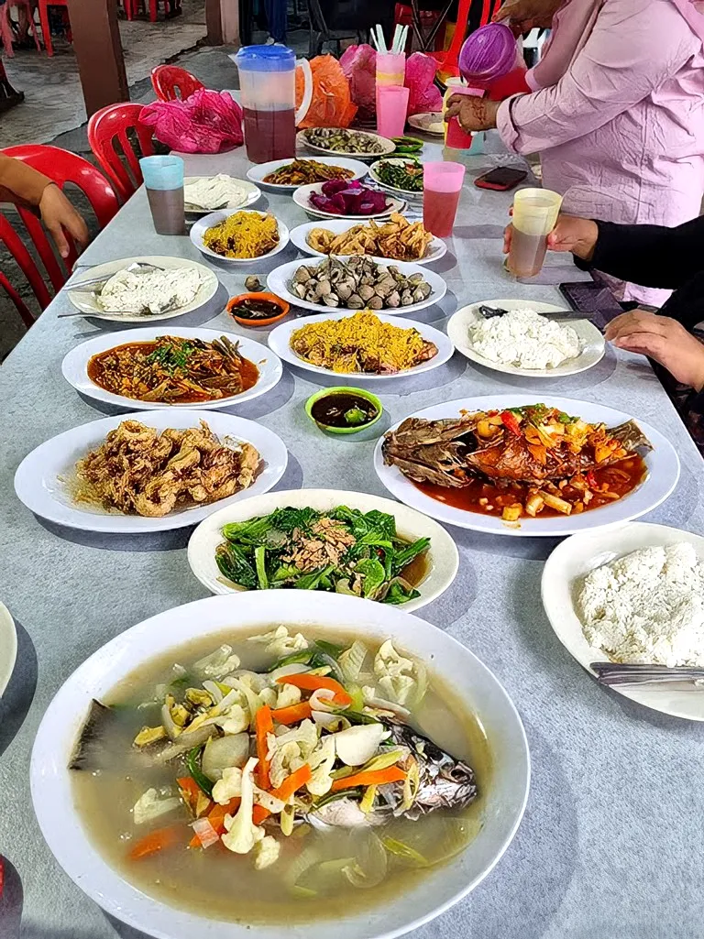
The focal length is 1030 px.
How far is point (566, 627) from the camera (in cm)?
91.7
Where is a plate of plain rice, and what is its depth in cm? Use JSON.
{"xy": [524, 339], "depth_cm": 130.8}
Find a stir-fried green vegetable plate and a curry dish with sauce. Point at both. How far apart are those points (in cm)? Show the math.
Stir-fried green vegetable plate: pixel (324, 554), depth ≈ 96.0 cm
Curry dish with sauce: pixel (174, 370), depth ≈ 124.0 cm
Offset across the image ≈ 27.4 cm
Depth offset = 124.0 − 96.0 = 28.0 cm
Total distance = √(offset across the image² + depth offset²) = √(27.4² + 28.0²) = 39.2 cm
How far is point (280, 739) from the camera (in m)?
0.79
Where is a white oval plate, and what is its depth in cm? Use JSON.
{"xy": [544, 527], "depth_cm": 103.0}
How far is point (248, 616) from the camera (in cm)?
89.2
